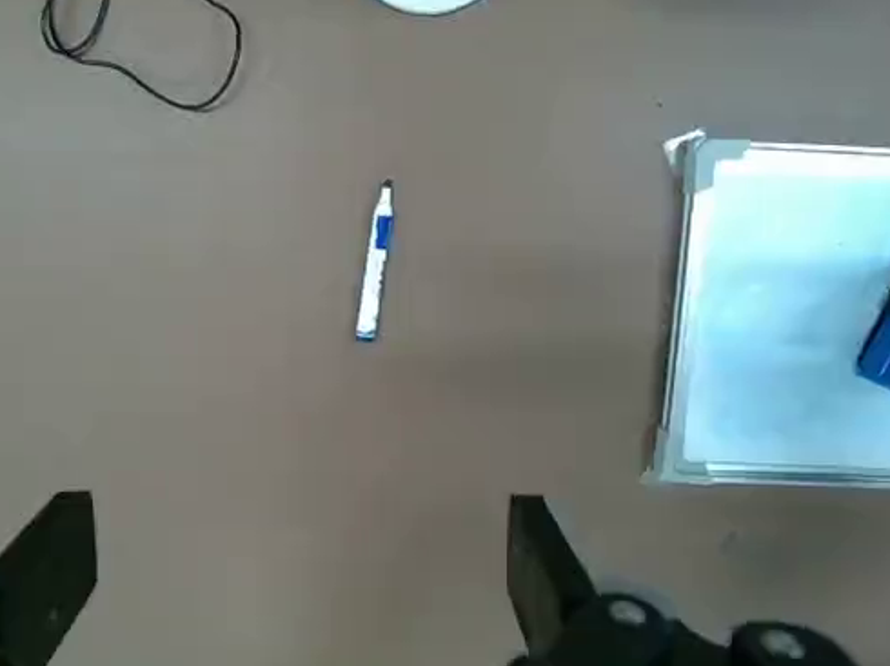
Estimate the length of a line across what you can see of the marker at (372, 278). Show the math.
Actual size ~ 13.7 cm
Opposite edges: (364, 341), (387, 181)
Size in pixels = sqrt((387 - 364)**2 + (341 - 181)**2) = 162 px
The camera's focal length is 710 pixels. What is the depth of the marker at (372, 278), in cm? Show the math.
Distance from the camera = focal length * actual size / size in pixels = 710 * 13.7 / 162 = 60.0 cm
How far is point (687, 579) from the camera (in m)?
0.634
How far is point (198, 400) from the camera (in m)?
0.617
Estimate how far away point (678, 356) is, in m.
0.597
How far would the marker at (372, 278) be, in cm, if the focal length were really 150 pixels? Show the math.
Distance from the camera = focal length * actual size / size in pixels = 150 * 13.7 / 162 = 12.7 cm
